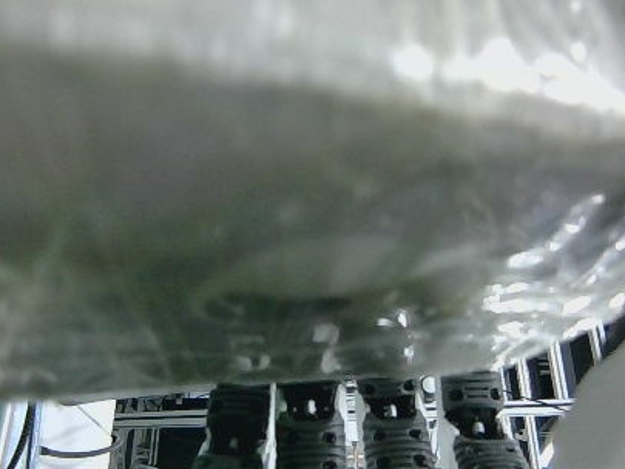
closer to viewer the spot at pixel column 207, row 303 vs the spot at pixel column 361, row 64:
the spot at pixel column 361, row 64
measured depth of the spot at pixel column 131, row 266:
8.7 cm
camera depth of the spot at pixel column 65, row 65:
6.3 cm
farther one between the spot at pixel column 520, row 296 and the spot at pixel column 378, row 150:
the spot at pixel column 520, row 296
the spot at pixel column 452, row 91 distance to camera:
7.2 cm
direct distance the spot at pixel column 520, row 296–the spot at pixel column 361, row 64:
6.0 cm
